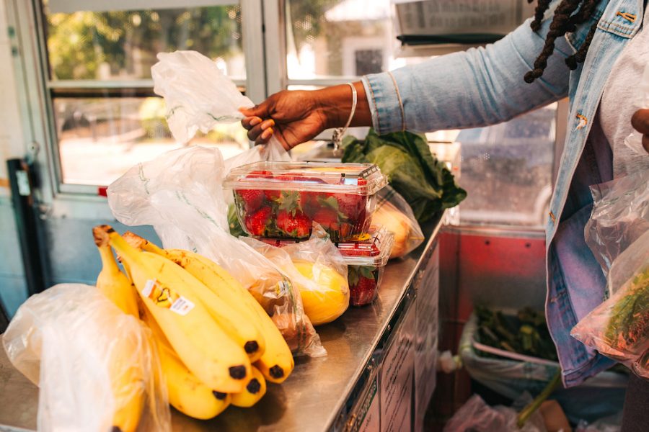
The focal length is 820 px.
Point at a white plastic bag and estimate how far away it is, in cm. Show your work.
Position in the image: (207, 231)
Edges: (140, 164), (321, 348)
Size in the image = sqrt((321 - 140)^2 + (348 - 164)^2) = 258 px
Real size: about 27.5 cm
Depth = focal length * real size / size in the image = 820 * 27.5 / 258 = 87.4 cm
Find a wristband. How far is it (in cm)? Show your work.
Position in the image: (344, 129)
Edges: (334, 155), (355, 88)
Size in the image = sqrt((355 - 334)^2 + (155 - 88)^2) = 70 px
Real size: about 9.9 cm
Depth = focal length * real size / size in the image = 820 * 9.9 / 70 = 116.0 cm
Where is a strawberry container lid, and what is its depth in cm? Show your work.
Position in the image: (308, 176)
Edges: (226, 176), (386, 178)
Size in the image = sqrt((386 - 226)^2 + (178 - 176)^2) = 160 px
Real size: about 18.2 cm
Depth = focal length * real size / size in the image = 820 * 18.2 / 160 = 93.3 cm
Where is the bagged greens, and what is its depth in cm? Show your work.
Position in the image: (409, 169)
Edges: (348, 136), (456, 204)
Size in the image = sqrt((456 - 348)^2 + (204 - 136)^2) = 128 px
Real size: about 19.1 cm
Depth = focal length * real size / size in the image = 820 * 19.1 / 128 = 122.4 cm
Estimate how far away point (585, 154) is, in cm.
97.7
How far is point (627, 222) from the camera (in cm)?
88.3
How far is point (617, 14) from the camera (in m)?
0.919
